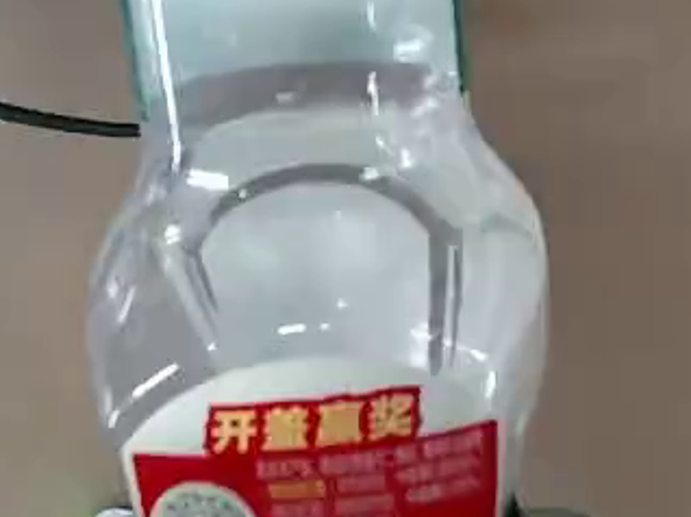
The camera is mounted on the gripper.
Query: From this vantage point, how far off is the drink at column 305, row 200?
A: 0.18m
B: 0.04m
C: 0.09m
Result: C: 0.09m
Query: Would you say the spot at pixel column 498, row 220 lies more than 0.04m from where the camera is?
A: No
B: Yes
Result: B: Yes
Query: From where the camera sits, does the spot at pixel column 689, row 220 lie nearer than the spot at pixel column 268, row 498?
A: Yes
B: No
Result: B: No
